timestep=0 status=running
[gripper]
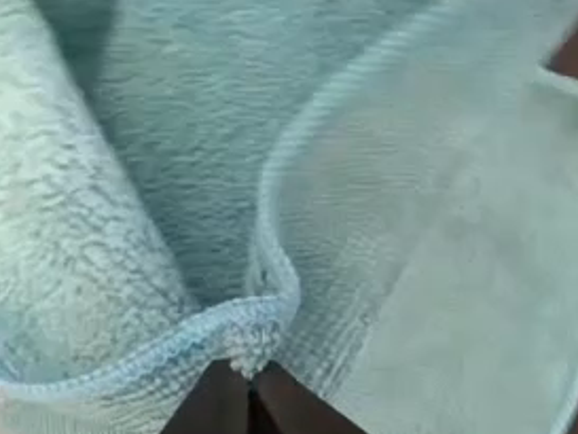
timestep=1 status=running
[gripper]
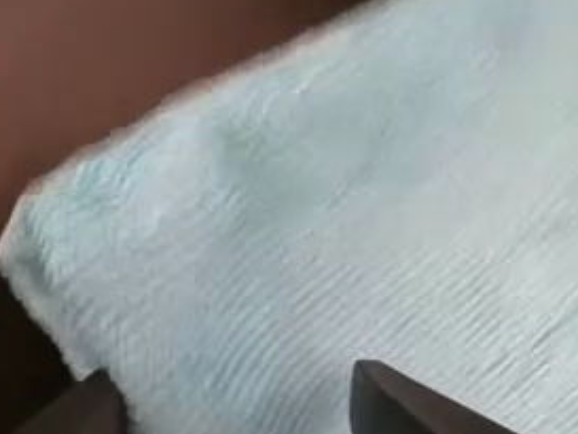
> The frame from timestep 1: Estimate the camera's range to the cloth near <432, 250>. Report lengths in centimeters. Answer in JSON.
{"result_cm": 13.1}
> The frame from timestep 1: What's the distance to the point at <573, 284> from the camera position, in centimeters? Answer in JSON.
{"result_cm": 14.4}
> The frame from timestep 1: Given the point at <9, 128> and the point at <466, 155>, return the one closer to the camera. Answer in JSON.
{"result": "point at <9, 128>"}
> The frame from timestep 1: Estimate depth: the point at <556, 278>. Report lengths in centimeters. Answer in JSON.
{"result_cm": 14.3}
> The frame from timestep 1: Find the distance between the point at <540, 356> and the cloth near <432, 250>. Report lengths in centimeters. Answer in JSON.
{"result_cm": 3.2}
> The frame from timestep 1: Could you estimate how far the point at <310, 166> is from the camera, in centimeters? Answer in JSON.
{"result_cm": 12.0}
